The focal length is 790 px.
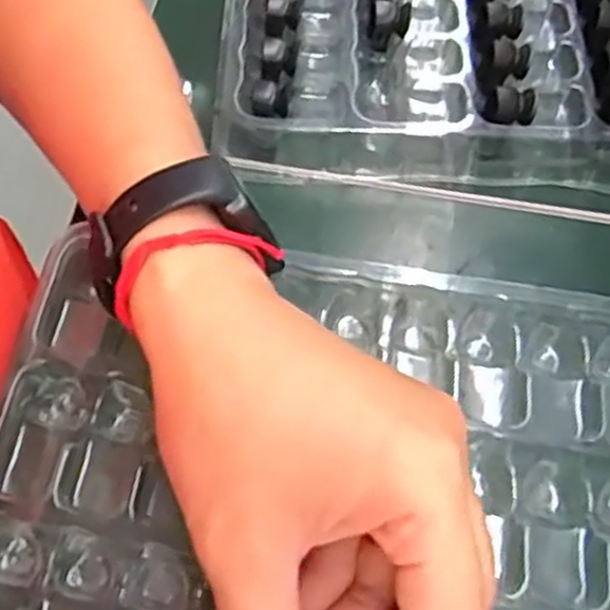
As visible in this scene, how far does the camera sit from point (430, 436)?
20.0cm

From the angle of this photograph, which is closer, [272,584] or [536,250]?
[272,584]

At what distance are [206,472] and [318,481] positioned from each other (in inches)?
1.09

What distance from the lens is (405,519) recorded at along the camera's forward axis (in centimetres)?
19.5

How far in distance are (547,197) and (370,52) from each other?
9.9 centimetres

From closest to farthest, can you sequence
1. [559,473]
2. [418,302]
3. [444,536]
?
[444,536] → [559,473] → [418,302]

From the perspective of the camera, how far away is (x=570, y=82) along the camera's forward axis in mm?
325

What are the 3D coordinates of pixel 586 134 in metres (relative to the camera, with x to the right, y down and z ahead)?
(0.112, -0.069, 0.313)

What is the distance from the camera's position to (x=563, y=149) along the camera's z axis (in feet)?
1.13

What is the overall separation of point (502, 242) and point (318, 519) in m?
0.17

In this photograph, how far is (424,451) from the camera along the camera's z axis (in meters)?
0.20

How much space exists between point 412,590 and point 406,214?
170 millimetres

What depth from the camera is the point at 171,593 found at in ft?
0.89

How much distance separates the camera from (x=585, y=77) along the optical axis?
0.32 metres

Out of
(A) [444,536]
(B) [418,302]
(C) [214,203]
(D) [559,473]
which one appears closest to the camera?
(A) [444,536]

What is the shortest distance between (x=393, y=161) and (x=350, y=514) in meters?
0.18

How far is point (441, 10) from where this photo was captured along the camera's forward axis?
0.35 meters

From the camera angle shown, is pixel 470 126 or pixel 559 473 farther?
pixel 470 126

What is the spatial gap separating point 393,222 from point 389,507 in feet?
0.54

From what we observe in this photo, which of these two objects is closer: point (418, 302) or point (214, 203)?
point (214, 203)

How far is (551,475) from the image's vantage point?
11.08 inches

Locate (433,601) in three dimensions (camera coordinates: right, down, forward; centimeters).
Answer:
(2.9, 6.7, 19.8)

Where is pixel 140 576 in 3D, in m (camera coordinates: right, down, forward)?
(-0.053, 0.086, 0.272)
